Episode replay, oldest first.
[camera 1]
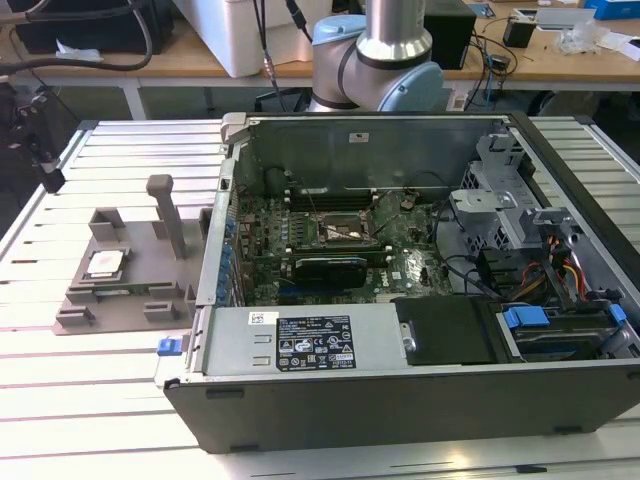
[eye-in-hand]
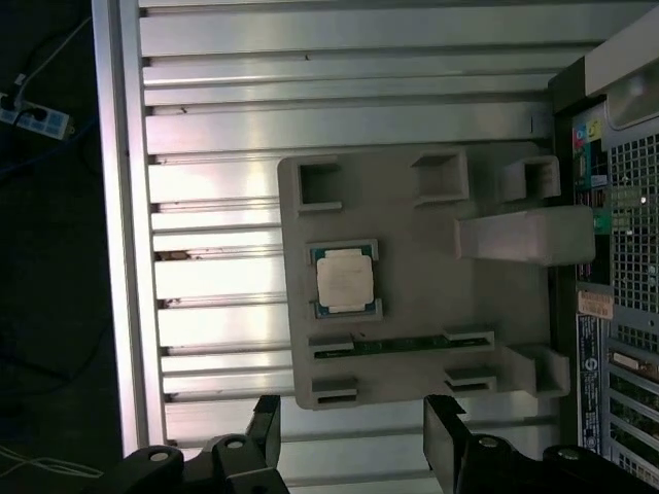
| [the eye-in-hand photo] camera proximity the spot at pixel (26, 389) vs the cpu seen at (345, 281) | the cpu seen at (345, 281) |
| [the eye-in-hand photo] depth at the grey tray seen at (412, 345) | 0.33 m |
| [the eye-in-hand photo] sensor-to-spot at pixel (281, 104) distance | 0.33 m |
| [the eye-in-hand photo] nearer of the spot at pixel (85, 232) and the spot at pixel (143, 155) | the spot at pixel (143, 155) |
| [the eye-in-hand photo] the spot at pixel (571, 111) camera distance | 0.31 m |
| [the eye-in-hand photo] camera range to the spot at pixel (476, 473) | 0.10 m |
